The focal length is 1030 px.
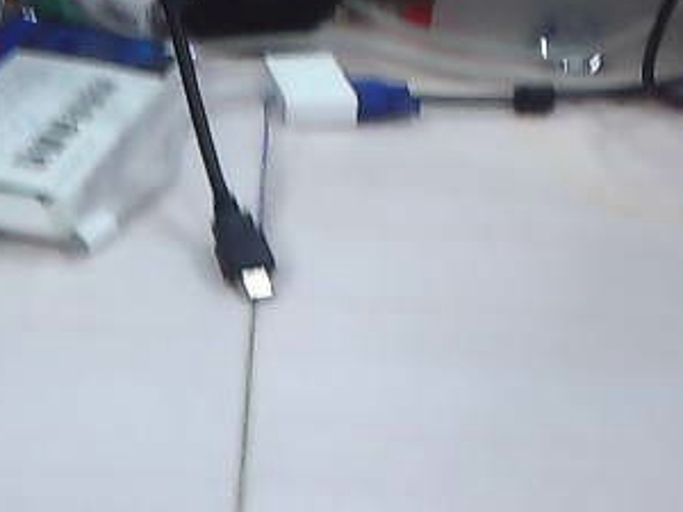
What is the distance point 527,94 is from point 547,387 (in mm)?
257

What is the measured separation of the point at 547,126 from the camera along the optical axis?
57.7cm

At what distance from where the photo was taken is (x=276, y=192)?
0.472 metres

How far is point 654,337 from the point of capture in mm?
409

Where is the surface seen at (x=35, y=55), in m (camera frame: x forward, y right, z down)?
(0.514, -0.153, -0.100)

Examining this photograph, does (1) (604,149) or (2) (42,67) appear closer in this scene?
(2) (42,67)

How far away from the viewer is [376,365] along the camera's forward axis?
36.8 cm

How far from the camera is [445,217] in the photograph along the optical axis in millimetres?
472

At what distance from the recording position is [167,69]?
1.718 ft

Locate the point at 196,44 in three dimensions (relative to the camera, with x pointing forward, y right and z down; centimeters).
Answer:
(60.4, -8.4, -12.3)

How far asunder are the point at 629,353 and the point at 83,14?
1.168 ft

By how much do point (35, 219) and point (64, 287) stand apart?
0.033 metres

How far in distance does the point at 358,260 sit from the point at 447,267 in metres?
0.037

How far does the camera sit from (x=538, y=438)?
346mm

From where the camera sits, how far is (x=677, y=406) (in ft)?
1.220

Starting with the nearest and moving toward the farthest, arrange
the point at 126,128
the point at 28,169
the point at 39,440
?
the point at 39,440, the point at 28,169, the point at 126,128

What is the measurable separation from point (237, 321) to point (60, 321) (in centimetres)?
6.4

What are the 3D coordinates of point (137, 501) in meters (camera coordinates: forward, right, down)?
(0.296, -0.059, 0.072)

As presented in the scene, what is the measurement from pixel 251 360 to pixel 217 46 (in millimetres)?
296

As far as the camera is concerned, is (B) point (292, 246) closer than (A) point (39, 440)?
No

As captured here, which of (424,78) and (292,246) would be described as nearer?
(292,246)

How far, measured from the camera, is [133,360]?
1.154ft

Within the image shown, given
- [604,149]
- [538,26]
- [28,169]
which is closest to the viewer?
[28,169]
